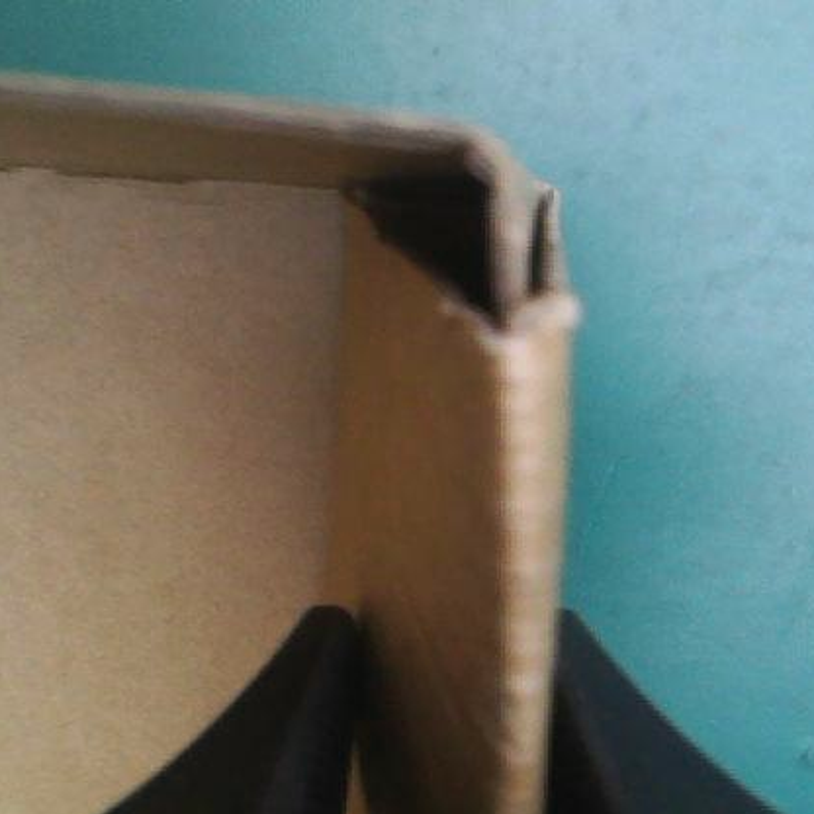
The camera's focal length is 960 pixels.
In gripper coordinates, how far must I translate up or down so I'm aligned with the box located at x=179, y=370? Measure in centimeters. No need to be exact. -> Go 3 cm up.
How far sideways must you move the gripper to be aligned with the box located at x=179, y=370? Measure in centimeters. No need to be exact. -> Something like 4 cm left.
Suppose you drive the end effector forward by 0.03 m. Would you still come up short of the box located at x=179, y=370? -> Yes
